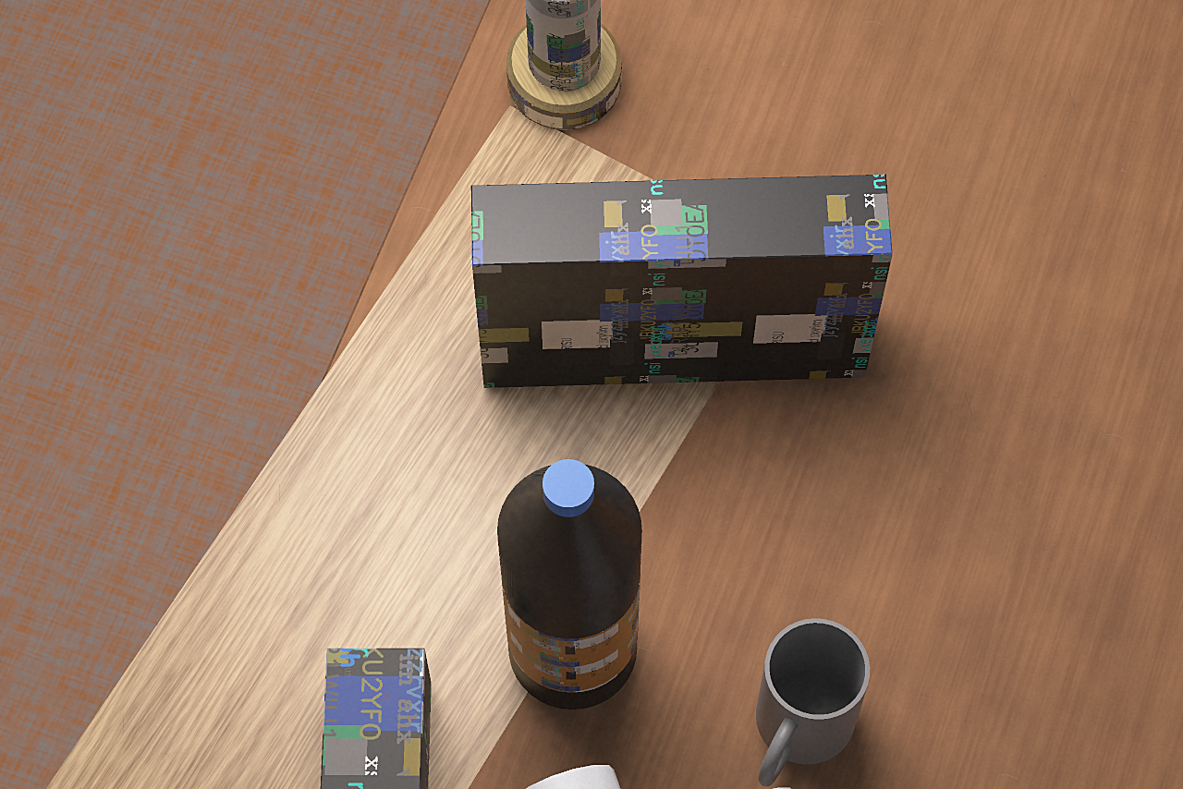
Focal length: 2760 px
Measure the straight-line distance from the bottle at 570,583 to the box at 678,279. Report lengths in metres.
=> 0.26
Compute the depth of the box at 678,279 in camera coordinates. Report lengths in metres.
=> 1.81
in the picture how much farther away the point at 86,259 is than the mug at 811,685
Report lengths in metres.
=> 1.11
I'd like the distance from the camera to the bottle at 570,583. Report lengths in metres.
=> 1.65
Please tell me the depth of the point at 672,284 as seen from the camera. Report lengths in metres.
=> 1.81
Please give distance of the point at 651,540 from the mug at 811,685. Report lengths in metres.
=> 0.15
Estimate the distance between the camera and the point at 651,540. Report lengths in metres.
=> 1.92
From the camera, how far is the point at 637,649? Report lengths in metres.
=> 1.89
